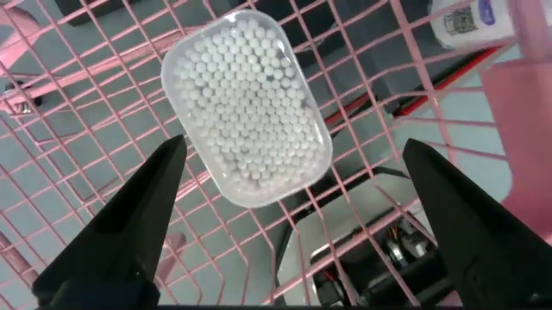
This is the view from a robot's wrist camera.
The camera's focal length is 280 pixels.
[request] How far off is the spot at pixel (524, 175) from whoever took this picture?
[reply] Estimated at 12.3 cm.
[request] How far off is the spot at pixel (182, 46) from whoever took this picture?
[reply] Estimated at 12.2 cm.
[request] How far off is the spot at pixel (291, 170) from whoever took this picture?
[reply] Estimated at 14.6 cm.
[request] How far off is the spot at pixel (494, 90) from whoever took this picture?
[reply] Estimated at 11.5 cm.
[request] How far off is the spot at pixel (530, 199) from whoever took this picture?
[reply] Estimated at 12.3 cm.
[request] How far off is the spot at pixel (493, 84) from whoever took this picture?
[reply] Estimated at 11.4 cm.
